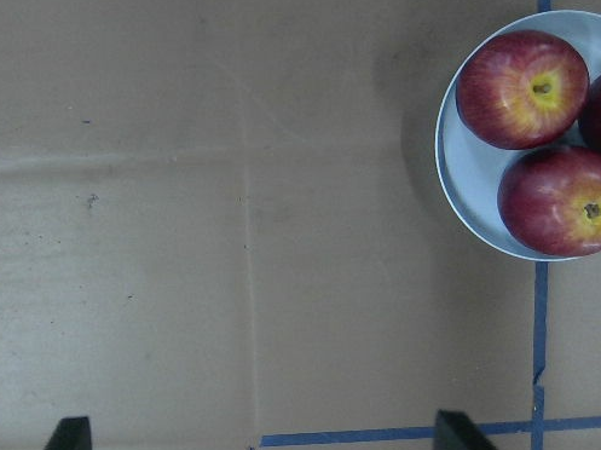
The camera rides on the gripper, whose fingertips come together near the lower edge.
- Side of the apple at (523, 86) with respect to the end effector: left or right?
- Right.
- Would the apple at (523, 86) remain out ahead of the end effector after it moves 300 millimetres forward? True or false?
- False.
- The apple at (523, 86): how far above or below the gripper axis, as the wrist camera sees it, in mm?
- Up: 126 millimetres.
